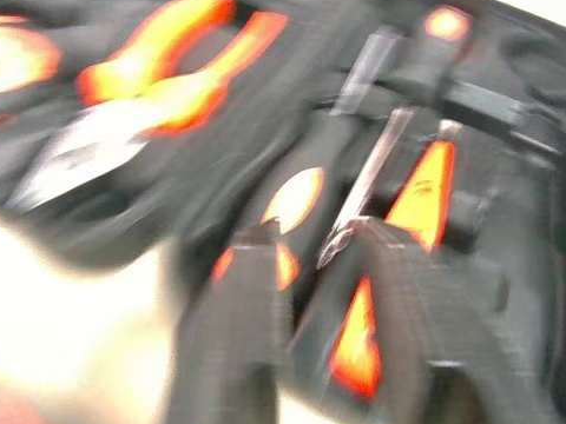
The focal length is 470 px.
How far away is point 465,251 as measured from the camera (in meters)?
0.178

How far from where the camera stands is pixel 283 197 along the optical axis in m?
0.160

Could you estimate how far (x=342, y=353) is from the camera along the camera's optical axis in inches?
5.27

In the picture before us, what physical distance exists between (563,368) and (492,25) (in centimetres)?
19.5

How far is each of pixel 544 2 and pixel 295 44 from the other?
0.694ft

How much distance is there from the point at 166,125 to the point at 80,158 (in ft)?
0.107

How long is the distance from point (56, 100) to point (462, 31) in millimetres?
207

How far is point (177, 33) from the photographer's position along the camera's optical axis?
0.671ft

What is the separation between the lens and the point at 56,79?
173 millimetres

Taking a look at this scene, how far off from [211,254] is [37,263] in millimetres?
53

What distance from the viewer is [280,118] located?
18.0 centimetres

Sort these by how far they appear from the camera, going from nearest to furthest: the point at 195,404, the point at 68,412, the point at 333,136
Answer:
the point at 195,404 < the point at 68,412 < the point at 333,136

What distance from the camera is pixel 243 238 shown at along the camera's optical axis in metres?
0.092

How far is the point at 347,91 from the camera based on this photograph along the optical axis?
20.7 cm

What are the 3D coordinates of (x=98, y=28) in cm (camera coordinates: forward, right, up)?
(19.9, -8.0, 8.0)

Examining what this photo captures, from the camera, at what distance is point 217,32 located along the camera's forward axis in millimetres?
218

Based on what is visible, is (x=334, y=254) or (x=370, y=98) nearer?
(x=334, y=254)

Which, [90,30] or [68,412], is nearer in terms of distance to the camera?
[68,412]

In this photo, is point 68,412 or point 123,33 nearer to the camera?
point 68,412

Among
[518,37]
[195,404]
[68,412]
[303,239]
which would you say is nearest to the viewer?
[195,404]

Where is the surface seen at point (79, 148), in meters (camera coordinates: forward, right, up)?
(0.156, -0.069, 0.021)

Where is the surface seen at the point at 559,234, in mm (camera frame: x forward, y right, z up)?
(187, 112, -9)

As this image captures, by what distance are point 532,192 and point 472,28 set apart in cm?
10.6
